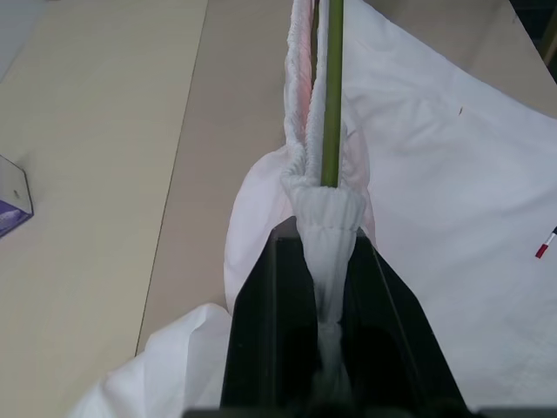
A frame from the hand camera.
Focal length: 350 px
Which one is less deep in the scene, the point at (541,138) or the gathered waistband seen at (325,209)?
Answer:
The gathered waistband seen at (325,209).
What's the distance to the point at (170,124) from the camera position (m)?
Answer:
0.395 metres.
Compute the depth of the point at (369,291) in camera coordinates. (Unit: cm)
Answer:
6.3 centimetres.
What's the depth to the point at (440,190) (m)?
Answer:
0.261 metres.
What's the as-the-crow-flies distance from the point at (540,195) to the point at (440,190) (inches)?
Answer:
2.6 inches.
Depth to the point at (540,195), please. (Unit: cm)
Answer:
24.2 centimetres.
